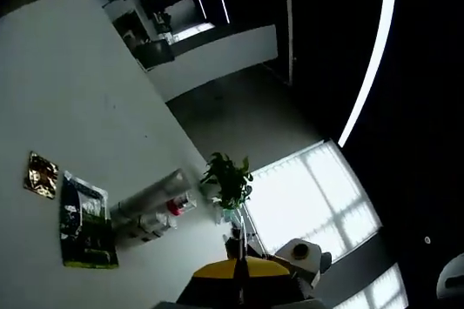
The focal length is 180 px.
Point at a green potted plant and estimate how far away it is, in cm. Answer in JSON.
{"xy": [227, 178], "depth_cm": 117.2}
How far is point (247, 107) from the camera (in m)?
3.310
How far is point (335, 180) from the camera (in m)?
2.593
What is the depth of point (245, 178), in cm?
132.3
